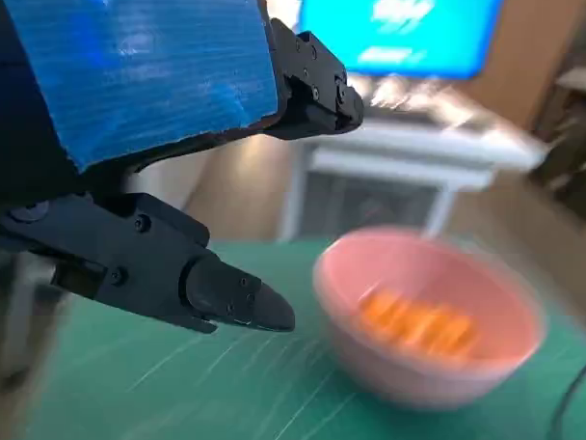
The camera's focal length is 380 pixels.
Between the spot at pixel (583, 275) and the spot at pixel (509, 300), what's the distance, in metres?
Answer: ~1.925m
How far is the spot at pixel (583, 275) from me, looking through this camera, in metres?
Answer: I'd say 1.847m.
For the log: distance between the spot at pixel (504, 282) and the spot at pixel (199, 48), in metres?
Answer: Around 0.397m.
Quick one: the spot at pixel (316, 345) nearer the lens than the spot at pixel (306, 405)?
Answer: no
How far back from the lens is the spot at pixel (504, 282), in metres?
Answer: I'd estimate 0.376m.
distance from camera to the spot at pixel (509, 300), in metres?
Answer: Roughly 0.363m from the viewpoint.
